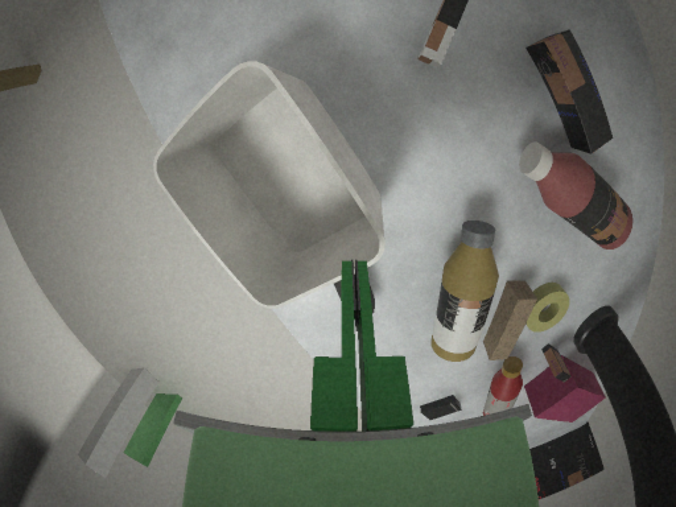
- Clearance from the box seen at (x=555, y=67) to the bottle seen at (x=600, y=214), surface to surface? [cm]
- Approximately 1.0 centimeters
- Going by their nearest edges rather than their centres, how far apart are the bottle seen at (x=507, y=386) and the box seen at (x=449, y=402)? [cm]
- Approximately 4.1 centimeters
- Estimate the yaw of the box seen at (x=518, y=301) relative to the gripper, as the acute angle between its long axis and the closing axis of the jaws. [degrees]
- Approximately 87 deg
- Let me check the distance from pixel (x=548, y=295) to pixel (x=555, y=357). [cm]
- Approximately 13.0 centimeters
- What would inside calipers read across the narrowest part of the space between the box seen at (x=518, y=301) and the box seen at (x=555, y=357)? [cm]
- Approximately 9.6 centimeters
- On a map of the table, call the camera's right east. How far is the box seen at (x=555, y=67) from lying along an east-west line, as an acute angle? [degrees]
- Approximately 52 deg
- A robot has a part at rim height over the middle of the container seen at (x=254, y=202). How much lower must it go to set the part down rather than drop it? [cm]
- Approximately 8.4 centimeters
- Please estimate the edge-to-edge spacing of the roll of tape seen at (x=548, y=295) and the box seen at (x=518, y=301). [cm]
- Approximately 1.2 centimeters
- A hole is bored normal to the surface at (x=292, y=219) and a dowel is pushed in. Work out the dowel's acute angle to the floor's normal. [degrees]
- Approximately 0 deg
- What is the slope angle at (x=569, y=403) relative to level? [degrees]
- Approximately 1 deg
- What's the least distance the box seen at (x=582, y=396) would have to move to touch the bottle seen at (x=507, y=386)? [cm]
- Approximately 3.1 centimeters
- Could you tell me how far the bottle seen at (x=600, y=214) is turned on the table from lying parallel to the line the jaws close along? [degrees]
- Approximately 17 deg
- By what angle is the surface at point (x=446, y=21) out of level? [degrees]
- Approximately 0 deg
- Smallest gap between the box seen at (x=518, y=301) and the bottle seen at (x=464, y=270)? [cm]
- Approximately 2.9 centimeters
